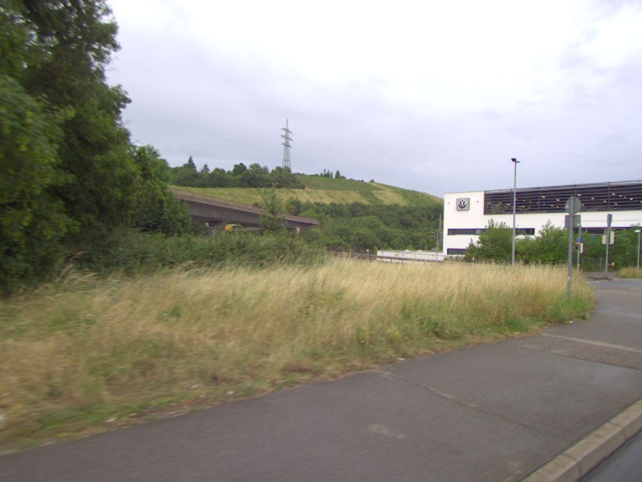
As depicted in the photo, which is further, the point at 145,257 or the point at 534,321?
the point at 145,257

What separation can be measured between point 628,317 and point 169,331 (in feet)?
33.8

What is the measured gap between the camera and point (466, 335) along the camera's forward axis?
7.44 meters

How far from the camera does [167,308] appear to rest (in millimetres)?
8332

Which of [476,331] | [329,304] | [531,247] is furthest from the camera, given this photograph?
[531,247]

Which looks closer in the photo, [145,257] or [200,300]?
[200,300]

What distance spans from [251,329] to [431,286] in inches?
150

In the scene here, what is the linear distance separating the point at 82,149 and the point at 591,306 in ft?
48.2

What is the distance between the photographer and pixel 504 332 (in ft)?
26.5

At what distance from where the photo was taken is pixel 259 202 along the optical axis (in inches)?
1368

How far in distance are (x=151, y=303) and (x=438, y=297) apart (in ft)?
17.2

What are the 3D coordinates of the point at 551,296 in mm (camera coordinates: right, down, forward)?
(5012, 1167, 10772)

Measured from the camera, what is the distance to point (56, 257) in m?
12.8

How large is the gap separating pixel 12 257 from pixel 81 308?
4.78m

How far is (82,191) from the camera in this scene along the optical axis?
46.5 ft

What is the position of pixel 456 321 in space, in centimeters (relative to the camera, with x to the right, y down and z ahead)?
(211, 120, 767)

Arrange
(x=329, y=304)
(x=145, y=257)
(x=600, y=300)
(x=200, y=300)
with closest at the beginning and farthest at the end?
(x=329, y=304)
(x=200, y=300)
(x=145, y=257)
(x=600, y=300)

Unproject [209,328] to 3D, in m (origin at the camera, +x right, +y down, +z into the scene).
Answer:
(-1.64, 1.24, 7.12)

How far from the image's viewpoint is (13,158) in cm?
766

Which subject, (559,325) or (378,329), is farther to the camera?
(559,325)

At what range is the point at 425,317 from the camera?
8.03 meters

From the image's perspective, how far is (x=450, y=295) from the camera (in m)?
9.56

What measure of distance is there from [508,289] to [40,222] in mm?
10982
